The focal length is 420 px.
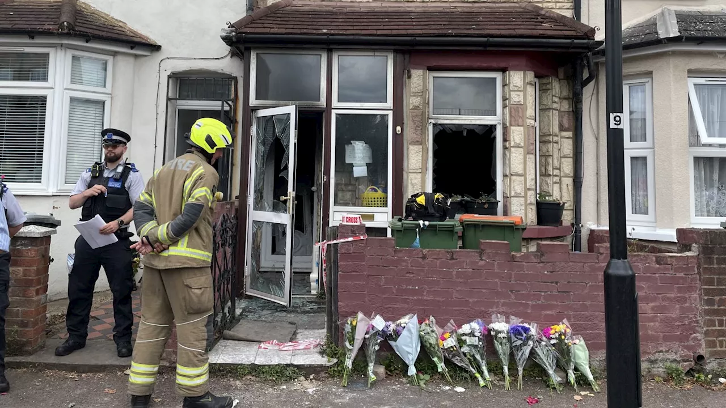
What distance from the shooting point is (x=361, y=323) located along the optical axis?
3490 millimetres

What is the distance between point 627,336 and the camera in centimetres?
238

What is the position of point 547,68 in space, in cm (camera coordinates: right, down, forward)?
(255, -186, 582)

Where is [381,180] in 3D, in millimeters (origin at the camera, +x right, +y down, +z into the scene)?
(247, -316, 5668)

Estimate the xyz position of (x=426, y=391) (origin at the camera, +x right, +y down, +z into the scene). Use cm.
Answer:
(50, 147, 332)

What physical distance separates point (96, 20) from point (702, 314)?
788 cm

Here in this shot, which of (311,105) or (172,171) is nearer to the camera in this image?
(172,171)

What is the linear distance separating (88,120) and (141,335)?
172 inches

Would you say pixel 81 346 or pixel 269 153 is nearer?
pixel 81 346

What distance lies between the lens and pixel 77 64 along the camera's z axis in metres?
5.86

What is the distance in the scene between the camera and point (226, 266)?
4.17 metres

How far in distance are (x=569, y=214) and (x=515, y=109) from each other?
169 centimetres

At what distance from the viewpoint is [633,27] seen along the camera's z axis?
5.77 m

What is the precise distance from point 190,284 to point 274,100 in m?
3.37

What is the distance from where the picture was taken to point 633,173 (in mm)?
5809

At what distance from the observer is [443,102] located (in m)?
5.81

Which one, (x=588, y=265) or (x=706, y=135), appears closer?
(x=588, y=265)

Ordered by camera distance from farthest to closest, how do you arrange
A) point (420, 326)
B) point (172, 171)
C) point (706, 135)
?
point (706, 135) → point (420, 326) → point (172, 171)

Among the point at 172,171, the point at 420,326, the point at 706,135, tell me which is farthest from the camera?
the point at 706,135

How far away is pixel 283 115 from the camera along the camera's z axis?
538 centimetres

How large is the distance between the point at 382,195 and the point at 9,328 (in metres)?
4.04

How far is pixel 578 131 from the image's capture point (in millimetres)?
5887

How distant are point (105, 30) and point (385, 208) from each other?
461 cm
